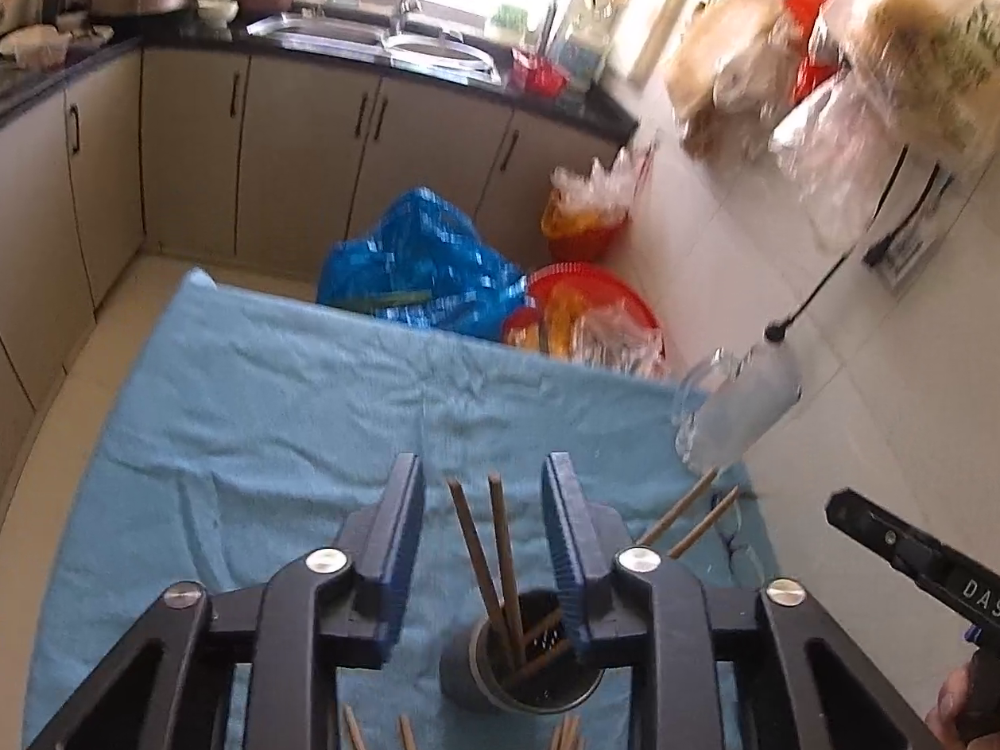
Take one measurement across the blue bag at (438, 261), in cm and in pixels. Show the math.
Physical span ≈ 29.9 cm
Edges: (349, 240), (526, 283)
Span in the image = √((526 - 349)² + (283 - 240)²) = 182 px
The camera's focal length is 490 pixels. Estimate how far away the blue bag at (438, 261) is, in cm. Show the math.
Depth = focal length × physical span / span in the image = 490 × 29.9 / 182 = 80.5 cm
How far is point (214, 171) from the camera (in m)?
1.24
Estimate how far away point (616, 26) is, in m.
1.37
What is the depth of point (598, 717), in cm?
29.6
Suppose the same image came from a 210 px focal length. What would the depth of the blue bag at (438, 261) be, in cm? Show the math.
Depth = focal length × physical span / span in the image = 210 × 29.9 / 182 = 34.5 cm
